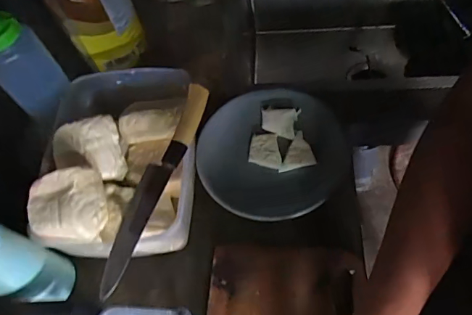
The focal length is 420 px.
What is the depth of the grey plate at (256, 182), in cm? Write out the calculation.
Endpoints: (195, 154), (350, 154)
Real span: about 22.9 cm
Span in the image = 350 - 195 = 155 px
Distance = focal length * real span / span in the image = 420 * 22.9 / 155 = 62.1 cm
